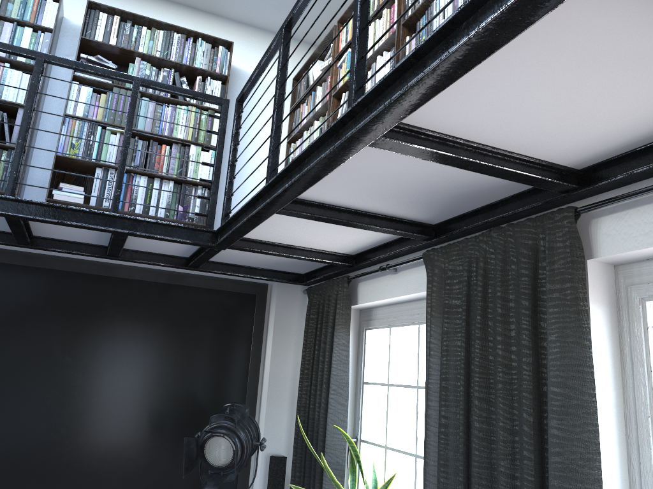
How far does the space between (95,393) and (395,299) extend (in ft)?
6.93

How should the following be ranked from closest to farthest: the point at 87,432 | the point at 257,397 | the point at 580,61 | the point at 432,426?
the point at 580,61, the point at 432,426, the point at 87,432, the point at 257,397

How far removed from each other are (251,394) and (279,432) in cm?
34

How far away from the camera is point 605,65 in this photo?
133cm

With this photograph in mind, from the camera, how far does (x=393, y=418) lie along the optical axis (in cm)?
321

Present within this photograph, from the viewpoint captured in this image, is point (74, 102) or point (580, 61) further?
point (74, 102)

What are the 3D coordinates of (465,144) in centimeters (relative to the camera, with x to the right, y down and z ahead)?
(44, -24, 179)

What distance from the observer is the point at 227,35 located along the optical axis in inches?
181

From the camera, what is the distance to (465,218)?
2569mm

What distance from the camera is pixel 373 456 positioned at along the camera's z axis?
3.34m

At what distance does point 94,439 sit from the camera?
12.1ft

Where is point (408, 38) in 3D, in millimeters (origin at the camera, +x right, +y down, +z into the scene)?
(426, -956, 2940)

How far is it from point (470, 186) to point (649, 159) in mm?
628

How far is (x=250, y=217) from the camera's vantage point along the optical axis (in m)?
2.56

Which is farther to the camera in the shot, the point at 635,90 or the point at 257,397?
the point at 257,397

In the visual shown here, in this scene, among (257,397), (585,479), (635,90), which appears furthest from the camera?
(257,397)

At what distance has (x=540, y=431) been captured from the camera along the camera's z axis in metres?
1.91

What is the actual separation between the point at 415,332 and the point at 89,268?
2.28m

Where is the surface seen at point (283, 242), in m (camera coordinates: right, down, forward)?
(-0.25, 0.12, 3.35)

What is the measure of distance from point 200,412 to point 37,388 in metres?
1.07

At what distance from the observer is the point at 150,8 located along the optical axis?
4.38 meters

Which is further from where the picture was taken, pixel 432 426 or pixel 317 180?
pixel 432 426

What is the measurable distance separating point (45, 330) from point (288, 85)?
261cm
